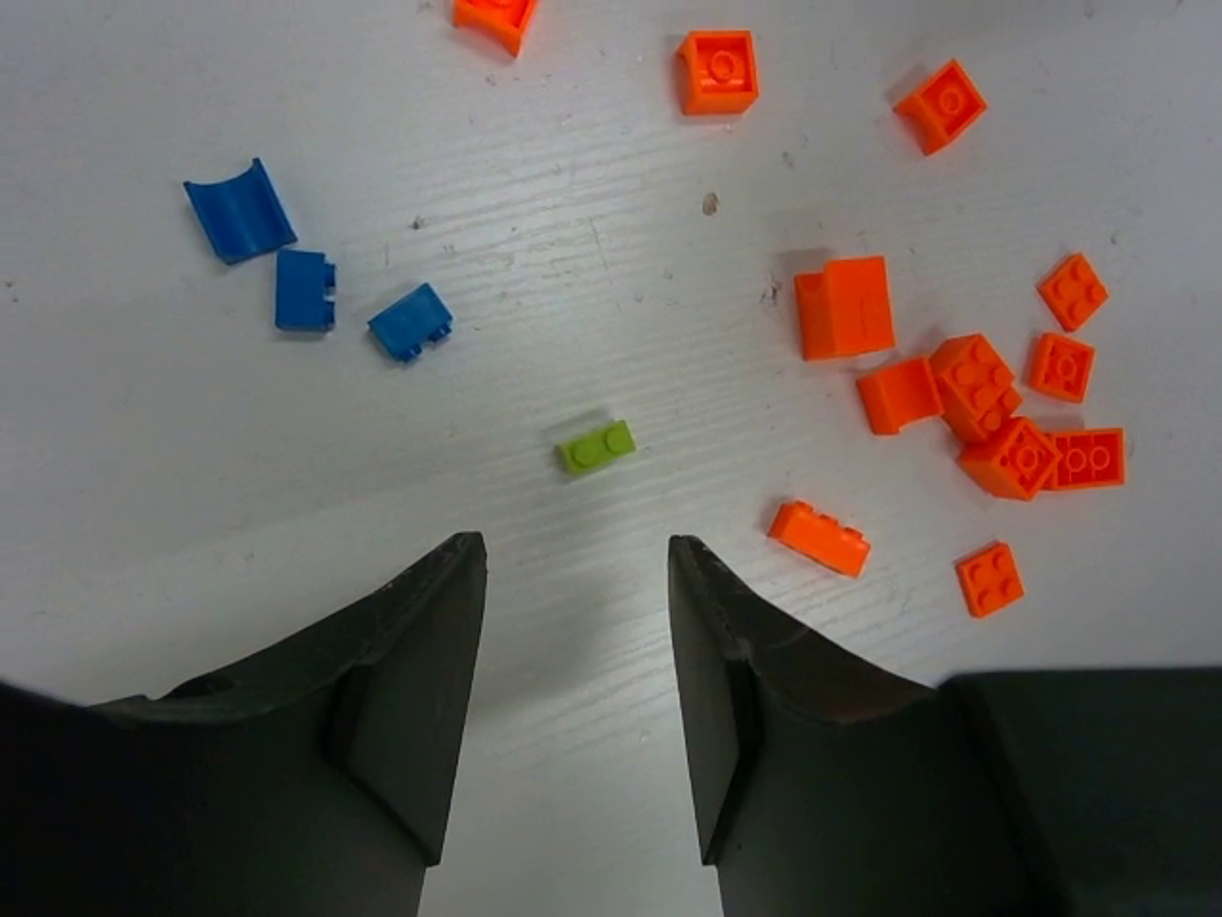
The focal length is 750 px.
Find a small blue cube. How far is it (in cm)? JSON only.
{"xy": [417, 319], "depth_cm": 16.1}
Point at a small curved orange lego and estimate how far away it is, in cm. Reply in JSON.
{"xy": [718, 58], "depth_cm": 17.5}
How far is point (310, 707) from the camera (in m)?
0.065
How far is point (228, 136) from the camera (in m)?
0.156
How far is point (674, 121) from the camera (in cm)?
18.0
